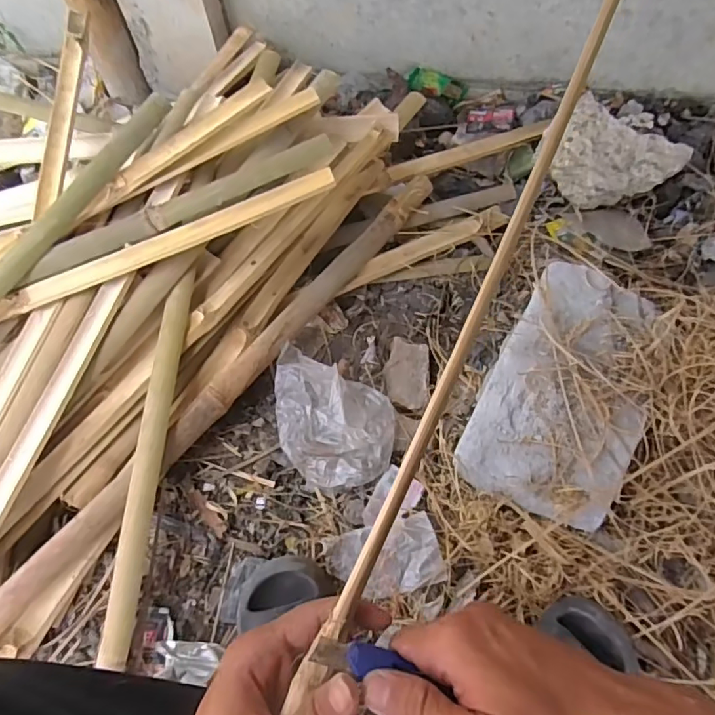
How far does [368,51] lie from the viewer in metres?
1.00

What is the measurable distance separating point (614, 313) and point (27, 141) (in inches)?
44.19

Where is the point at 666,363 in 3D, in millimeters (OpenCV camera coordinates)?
(406, 8, 688)

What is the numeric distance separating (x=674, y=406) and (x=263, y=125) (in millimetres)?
677

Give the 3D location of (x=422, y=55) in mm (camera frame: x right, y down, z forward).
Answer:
(122, -564, 978)

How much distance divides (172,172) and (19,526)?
1.708ft

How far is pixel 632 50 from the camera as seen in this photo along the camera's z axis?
36.21 inches

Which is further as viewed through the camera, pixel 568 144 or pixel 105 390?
pixel 568 144

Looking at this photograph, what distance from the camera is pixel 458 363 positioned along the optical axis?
12.21 inches

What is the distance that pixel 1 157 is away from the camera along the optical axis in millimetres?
1030

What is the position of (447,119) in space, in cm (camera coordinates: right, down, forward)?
(17.3, -46.1, 101.1)

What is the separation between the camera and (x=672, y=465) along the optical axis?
2.165 ft

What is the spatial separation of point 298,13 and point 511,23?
386mm

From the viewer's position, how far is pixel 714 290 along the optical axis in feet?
2.54

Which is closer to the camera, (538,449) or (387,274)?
(538,449)

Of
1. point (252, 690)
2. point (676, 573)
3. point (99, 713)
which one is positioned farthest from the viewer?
point (676, 573)

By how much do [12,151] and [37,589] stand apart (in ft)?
2.75

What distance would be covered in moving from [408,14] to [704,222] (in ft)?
2.06

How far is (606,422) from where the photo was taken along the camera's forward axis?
648 millimetres

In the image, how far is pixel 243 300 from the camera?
768mm

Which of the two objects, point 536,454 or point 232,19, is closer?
point 536,454

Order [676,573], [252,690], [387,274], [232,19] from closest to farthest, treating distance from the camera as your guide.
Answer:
[252,690], [676,573], [387,274], [232,19]

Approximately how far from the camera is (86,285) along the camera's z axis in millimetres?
737
